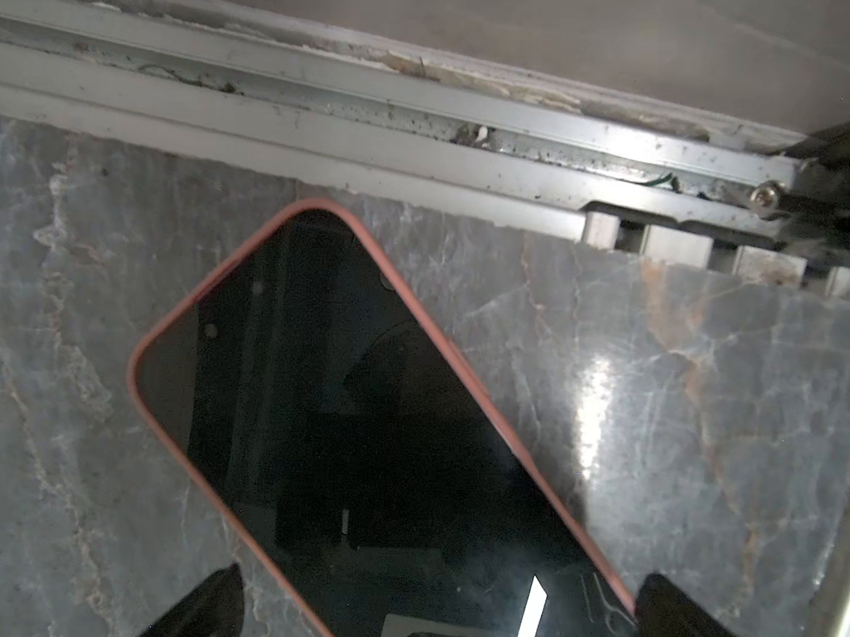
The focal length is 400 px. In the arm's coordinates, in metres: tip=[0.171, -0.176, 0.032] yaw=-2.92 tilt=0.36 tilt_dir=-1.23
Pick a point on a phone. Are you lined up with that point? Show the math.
Phone: at (303, 385)
Spot straight below the gripper: (438, 551)
Offset right in the picture ≈ -0.035 m
Offset up in the picture ≈ 0.043 m
Picture right, in the arm's axes = (cos(yaw), sin(yaw)) = (cos(-2.92), sin(-2.92)) = (-0.976, -0.220)
Picture up, in the arm's axes = (-sin(yaw), cos(yaw)) = (0.220, -0.976)
Move = offset right × picture right + offset up × picture up = -0.035 × (-0.976, -0.220) + 0.043 × (0.220, -0.976) = (0.044, -0.034) m
Goal = tip + move = (0.171, -0.176) + (0.044, -0.034) = (0.215, -0.210) m
Distance to move = √(0.044² + (-0.034)²) = 0.056 m
Lined up (within 0.02 m)? 0.056 ≥ 0.02, so no
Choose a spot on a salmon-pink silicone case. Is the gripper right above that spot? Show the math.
Salmon-pink silicone case: at (319, 203)
Spot straight below the gripper: (438, 551)
Offset right in the picture ≈ -0.029 m
Offset up in the picture ≈ 0.085 m
Picture right, in the arm's axes = (cos(yaw), sin(yaw)) = (cos(-2.92), sin(-2.92)) = (-0.976, -0.220)
Picture up, in the arm's axes = (-sin(yaw), cos(yaw)) = (0.220, -0.976)
Move = offset right × picture right + offset up × picture up = -0.029 × (-0.976, -0.220) + 0.085 × (0.220, -0.976) = (0.047, -0.077) m
Goal = tip + move = (0.171, -0.176) + (0.047, -0.077) = (0.218, -0.253) m
Distance to move = √(0.047² + (-0.077)²) = 0.090 m
Lined up (within 0.02 m)? 0.090 ≥ 0.02, so no
